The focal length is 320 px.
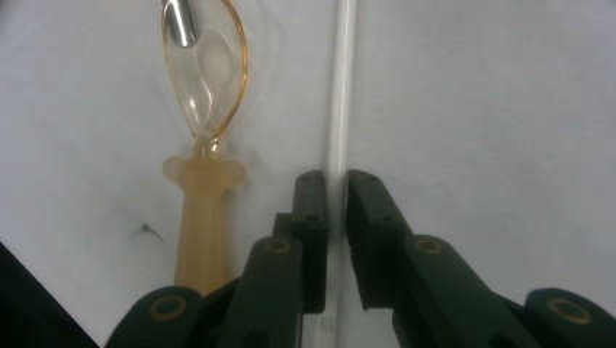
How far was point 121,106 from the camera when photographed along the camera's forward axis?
0.358ft

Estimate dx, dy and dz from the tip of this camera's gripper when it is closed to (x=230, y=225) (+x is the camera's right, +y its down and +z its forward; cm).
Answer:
(-3.6, 1.2, 0.0)

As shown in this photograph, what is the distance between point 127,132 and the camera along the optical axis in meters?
0.11

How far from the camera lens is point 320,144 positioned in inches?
4.30

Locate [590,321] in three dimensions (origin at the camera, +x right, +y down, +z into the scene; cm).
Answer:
(4.3, 2.2, 4.7)

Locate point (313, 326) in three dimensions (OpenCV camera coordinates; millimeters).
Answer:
(2, 56, 114)

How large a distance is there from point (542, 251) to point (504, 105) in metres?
0.05

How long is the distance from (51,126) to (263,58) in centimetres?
7.9

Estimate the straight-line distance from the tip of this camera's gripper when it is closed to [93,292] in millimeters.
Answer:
96

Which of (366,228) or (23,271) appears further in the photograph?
(23,271)

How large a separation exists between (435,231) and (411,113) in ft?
0.14

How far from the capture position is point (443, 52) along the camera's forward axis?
105 mm

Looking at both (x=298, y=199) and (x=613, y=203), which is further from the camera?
(x=613, y=203)

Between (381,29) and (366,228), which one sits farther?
(381,29)

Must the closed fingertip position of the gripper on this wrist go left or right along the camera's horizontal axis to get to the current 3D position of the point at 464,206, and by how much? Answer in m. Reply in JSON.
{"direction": "right", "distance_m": 0.046}

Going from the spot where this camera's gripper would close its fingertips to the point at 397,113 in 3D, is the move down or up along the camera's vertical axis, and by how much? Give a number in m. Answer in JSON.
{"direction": "up", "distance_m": 0.027}

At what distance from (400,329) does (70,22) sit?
137mm

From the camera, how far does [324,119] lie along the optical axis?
0.11 m

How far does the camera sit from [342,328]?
0.381ft

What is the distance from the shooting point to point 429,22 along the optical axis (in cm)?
10.4

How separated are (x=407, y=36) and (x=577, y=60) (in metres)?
0.06

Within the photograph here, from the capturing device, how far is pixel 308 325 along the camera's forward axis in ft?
0.37

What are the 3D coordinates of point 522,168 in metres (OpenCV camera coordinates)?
(0.074, -0.002, 0.108)

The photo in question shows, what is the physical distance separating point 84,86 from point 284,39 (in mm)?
71

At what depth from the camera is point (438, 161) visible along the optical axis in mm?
109
